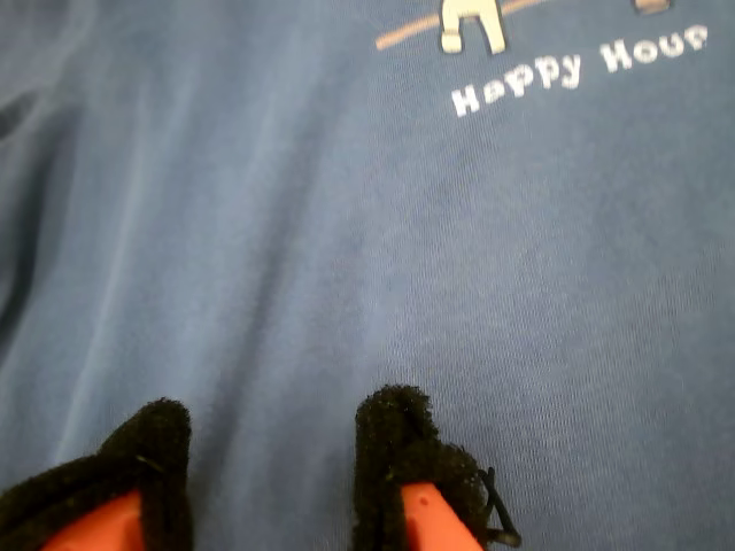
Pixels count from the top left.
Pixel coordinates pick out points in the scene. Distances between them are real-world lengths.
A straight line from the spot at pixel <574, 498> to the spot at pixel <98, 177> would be 179 mm long.
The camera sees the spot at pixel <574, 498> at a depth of 92 mm.
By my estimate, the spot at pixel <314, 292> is 118 mm from the camera.
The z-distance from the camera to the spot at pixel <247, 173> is 134 mm.
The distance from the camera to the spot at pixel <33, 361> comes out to 130 mm.
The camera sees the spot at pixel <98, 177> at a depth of 146 mm.
